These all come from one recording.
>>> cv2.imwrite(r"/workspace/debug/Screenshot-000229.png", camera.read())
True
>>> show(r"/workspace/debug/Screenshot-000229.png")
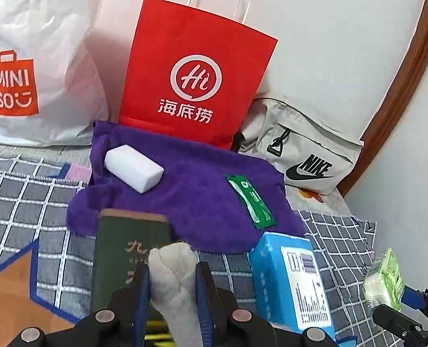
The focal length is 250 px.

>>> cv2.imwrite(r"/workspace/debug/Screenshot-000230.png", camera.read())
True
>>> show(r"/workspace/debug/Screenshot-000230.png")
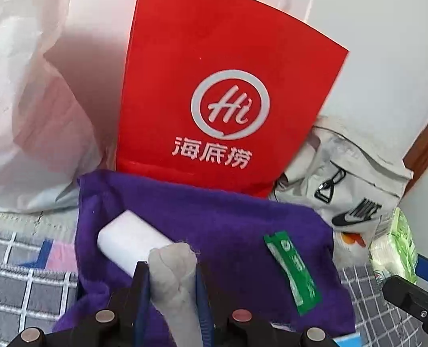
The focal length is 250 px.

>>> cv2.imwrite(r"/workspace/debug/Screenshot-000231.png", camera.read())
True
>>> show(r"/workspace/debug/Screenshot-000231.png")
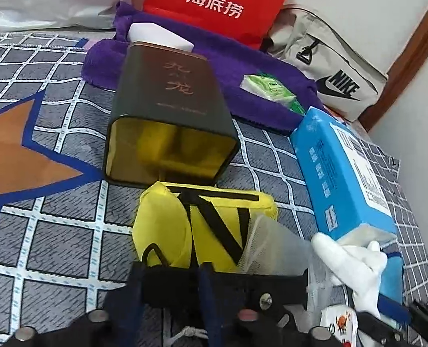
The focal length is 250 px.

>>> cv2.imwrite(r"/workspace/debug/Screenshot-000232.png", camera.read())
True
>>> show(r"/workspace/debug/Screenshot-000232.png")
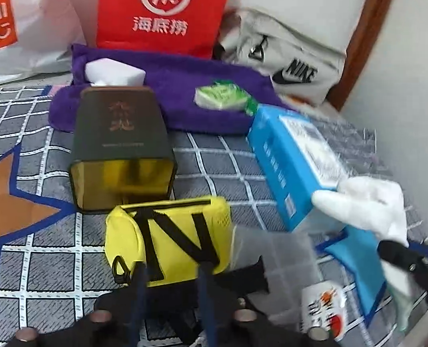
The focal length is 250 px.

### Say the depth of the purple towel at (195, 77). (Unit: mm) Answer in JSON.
{"result_mm": 436}

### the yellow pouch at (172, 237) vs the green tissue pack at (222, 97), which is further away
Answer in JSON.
{"result": "green tissue pack"}

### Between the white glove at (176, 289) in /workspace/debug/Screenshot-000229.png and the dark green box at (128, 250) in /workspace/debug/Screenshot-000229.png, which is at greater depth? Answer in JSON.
{"result": "dark green box"}

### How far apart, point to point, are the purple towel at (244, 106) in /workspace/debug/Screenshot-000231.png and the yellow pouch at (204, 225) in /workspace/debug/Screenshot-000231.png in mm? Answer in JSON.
{"result_mm": 161}

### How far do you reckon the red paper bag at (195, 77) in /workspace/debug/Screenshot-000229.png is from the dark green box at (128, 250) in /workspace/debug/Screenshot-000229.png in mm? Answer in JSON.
{"result_mm": 297}

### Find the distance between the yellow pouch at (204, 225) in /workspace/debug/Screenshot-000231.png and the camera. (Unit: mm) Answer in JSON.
{"result_mm": 155}

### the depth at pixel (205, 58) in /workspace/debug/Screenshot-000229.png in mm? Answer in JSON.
{"result_mm": 371}

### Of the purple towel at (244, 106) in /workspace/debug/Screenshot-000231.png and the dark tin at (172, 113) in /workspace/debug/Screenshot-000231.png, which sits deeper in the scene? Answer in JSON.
{"result": "purple towel"}

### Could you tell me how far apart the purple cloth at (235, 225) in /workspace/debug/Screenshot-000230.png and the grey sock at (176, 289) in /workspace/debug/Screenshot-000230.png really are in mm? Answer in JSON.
{"result_mm": 247}

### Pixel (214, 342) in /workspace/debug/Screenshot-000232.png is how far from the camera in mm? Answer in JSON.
{"result_mm": 67}

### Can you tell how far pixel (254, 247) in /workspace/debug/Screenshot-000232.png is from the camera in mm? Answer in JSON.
{"result_mm": 214}

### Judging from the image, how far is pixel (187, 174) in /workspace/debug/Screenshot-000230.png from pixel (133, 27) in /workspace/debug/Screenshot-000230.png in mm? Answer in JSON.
{"result_mm": 188}

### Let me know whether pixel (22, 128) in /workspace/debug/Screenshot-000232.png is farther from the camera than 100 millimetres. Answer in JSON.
{"result": true}

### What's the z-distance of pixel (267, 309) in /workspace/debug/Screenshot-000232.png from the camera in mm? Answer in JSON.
{"result_mm": 175}

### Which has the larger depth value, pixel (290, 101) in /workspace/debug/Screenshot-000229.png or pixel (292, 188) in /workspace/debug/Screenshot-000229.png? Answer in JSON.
{"result": "pixel (292, 188) in /workspace/debug/Screenshot-000229.png"}

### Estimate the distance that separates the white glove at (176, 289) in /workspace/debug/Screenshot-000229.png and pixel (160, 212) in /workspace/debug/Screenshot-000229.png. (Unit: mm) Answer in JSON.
{"result_mm": 247}

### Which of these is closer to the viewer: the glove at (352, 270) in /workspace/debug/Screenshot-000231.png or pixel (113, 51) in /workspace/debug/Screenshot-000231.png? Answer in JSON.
{"result": "glove at (352, 270) in /workspace/debug/Screenshot-000231.png"}

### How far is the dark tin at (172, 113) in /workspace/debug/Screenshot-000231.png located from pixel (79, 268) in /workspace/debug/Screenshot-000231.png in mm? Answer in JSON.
{"result_mm": 102}

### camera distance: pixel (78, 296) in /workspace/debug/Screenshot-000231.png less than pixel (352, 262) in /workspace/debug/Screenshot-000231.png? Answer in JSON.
{"result": true}

